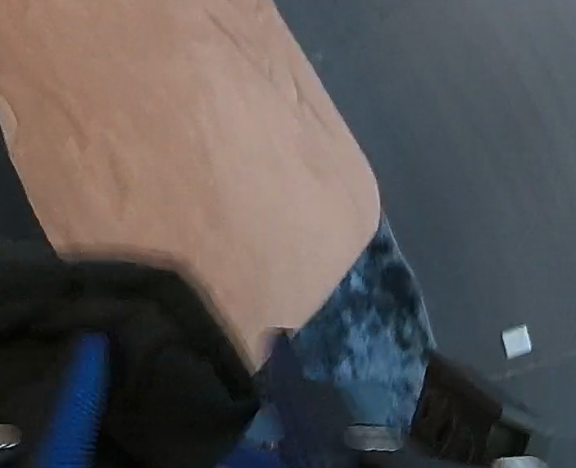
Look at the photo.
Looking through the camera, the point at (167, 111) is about 0.387m away.
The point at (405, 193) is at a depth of 1.423m.
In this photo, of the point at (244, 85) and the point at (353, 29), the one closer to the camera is the point at (244, 85).
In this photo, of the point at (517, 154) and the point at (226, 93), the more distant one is the point at (517, 154).
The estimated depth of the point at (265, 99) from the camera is 0.520m.
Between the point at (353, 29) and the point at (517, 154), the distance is 0.556m.
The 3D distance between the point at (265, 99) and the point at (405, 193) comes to 0.973m.
